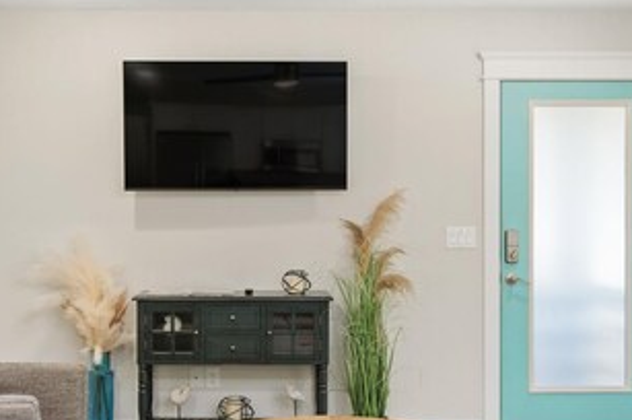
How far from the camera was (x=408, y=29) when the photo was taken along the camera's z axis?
4888 mm

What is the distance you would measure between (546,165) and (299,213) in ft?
4.80

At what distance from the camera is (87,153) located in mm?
4738

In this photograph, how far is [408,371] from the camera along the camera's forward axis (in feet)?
15.9

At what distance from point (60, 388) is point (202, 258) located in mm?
1432

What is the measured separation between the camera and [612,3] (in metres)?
4.77

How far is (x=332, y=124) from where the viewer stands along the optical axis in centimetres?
469

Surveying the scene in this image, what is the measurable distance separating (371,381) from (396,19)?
2.09 metres

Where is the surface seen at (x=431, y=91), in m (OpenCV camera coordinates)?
(0.67, -0.69, 4.90)

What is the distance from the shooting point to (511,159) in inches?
193

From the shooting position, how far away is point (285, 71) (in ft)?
15.3

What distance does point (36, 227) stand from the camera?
4702 mm

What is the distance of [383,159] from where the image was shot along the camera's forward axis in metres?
4.88

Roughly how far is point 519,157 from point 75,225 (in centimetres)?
262

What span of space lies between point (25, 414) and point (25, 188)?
2314mm

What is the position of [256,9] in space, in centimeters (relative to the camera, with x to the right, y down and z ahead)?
(-35, -116, 479)

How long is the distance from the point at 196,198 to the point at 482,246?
1691 mm

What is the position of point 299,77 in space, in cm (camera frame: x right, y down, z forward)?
(-10, -75, 467)
